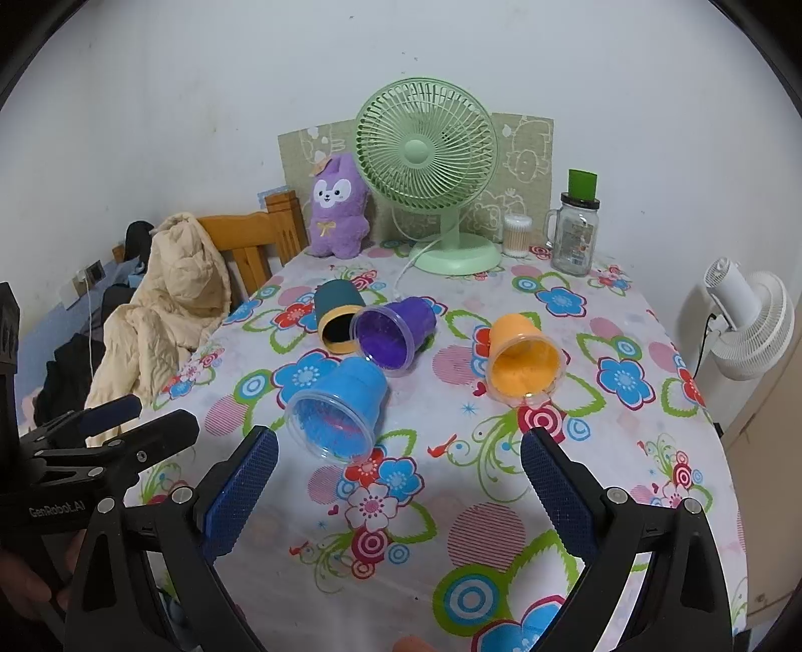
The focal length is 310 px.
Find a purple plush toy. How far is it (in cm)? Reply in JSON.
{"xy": [338, 227], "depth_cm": 57.7}
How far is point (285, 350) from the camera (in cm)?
39.0
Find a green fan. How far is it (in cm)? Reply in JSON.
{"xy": [424, 148], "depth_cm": 35.5}
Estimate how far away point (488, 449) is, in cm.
25.1
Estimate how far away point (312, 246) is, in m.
0.62
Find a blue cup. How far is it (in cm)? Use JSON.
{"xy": [332, 417], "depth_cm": 27.7}
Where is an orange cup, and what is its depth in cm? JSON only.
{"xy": [525, 365], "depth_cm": 32.0}
